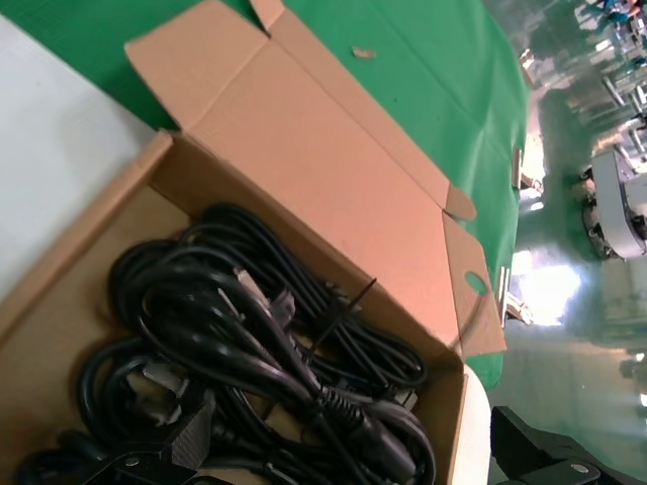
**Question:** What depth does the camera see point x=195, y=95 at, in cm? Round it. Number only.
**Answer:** 21

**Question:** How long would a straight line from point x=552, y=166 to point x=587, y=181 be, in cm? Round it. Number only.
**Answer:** 47

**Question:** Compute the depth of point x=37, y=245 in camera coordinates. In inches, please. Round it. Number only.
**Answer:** 7

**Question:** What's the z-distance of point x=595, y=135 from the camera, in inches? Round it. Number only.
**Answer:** 153

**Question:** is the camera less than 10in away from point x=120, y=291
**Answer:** yep

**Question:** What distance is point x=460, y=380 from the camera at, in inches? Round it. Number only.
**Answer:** 11

